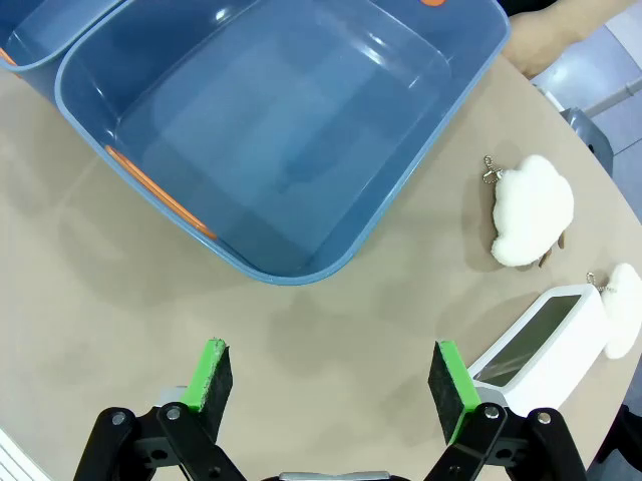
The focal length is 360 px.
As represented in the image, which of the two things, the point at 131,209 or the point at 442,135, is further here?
the point at 442,135

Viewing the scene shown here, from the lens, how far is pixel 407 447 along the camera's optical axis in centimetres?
25.2

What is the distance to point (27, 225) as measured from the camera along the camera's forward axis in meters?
0.22

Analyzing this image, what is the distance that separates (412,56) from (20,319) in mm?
403

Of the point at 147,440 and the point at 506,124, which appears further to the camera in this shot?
the point at 506,124

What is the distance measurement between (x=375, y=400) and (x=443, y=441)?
76mm

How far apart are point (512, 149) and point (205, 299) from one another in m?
0.30

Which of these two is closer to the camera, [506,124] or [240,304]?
[240,304]

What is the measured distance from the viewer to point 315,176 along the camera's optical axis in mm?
259

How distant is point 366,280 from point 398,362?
0.221ft

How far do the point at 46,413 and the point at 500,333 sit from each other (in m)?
0.38

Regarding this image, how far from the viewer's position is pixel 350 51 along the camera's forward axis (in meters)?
0.28

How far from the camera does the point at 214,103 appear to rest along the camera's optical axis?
256 mm

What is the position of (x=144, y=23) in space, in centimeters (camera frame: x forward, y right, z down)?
(19.1, -11.9, -15.1)

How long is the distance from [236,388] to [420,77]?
11.59 inches

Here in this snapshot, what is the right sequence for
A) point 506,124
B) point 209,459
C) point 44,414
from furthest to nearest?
1. point 506,124
2. point 44,414
3. point 209,459

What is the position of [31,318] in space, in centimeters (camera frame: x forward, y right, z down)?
(21.3, -22.5, 5.5)

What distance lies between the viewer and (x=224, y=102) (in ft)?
0.84

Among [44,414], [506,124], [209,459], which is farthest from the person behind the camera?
[506,124]

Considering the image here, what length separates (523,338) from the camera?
0.25 metres

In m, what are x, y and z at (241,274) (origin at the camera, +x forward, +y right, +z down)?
(0.248, -0.056, 0.018)

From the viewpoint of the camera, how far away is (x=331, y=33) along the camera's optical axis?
0.28 m

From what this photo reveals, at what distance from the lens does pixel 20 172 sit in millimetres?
225
